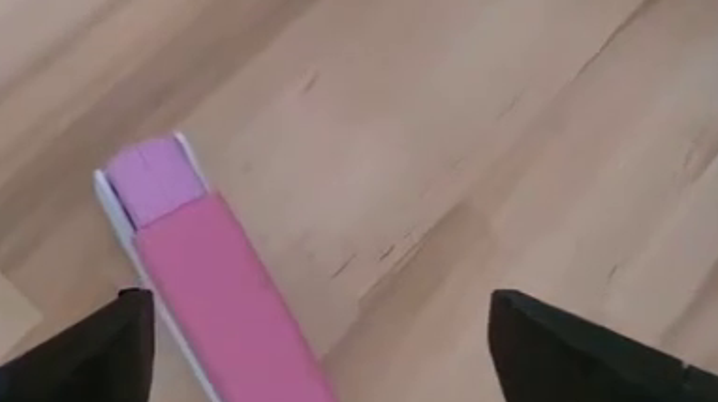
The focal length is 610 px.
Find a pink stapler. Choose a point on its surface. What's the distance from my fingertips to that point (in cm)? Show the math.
Where the fingertips would meet: at (330, 323), depth ≈ 11.0 cm
Pink stapler: at (224, 312), depth ≈ 18.7 cm
Ahead = object depth - fingertip depth = 18.7 - 11.0 = 7.7 cm
Right of the fingertips ≈ -2.5 cm
Down from the fingertips ≈ 1.0 cm
Straight-line distance = sqrt(ahead^2 + right^2 + down^2) = sqrt(7.7^2 + (-2.5)^2 + 1.0^2) = 8.2 cm
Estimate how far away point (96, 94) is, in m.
0.236
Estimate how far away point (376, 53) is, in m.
0.270
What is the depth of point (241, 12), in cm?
25.2
